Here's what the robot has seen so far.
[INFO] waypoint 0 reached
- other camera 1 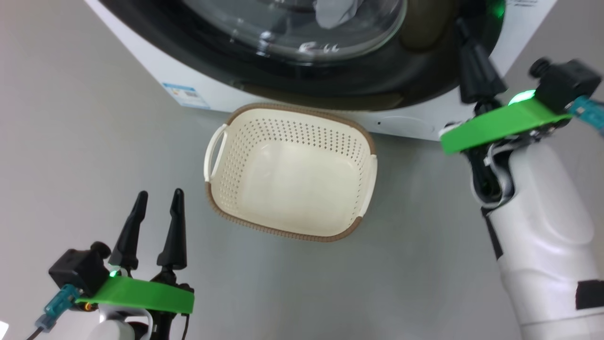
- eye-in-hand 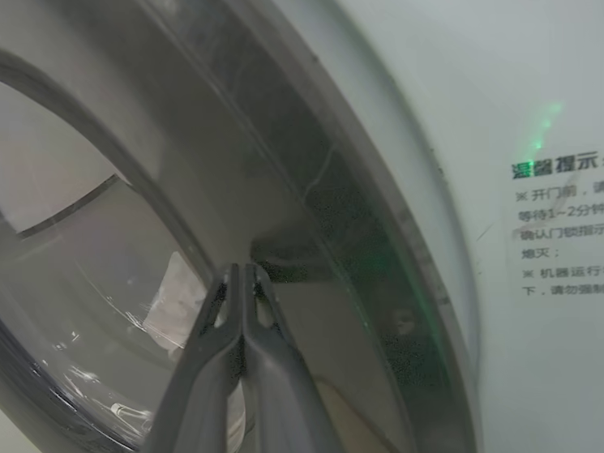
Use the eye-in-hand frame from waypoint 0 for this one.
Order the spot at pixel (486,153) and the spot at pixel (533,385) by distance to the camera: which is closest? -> the spot at pixel (486,153)
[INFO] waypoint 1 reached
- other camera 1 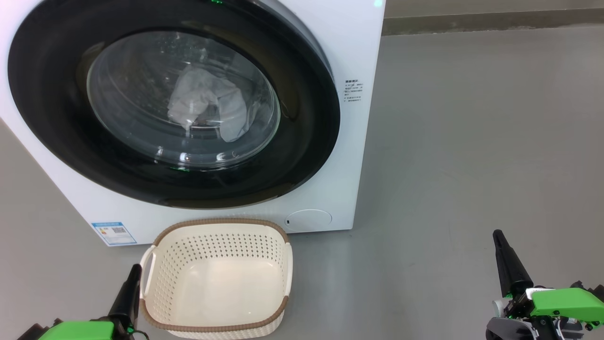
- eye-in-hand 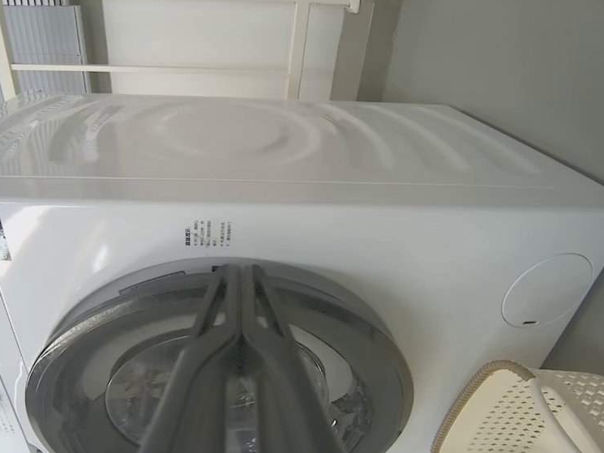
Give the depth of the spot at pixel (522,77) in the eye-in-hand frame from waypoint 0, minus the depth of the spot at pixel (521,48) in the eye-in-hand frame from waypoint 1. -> -51.8 cm
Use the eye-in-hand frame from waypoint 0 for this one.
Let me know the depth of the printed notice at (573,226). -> 11.3 cm
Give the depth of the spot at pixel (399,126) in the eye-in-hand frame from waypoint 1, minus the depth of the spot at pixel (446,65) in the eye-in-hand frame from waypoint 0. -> 50.7 cm
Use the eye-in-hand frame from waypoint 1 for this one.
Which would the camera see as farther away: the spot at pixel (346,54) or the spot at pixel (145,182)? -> the spot at pixel (346,54)
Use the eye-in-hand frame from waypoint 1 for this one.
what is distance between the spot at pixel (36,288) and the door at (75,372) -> 10.5 cm
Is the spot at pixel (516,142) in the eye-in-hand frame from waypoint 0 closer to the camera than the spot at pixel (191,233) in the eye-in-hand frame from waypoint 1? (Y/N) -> Y
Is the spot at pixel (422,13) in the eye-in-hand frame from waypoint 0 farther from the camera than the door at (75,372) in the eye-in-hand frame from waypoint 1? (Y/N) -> N
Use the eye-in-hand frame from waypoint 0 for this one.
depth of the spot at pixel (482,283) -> 12.8 cm
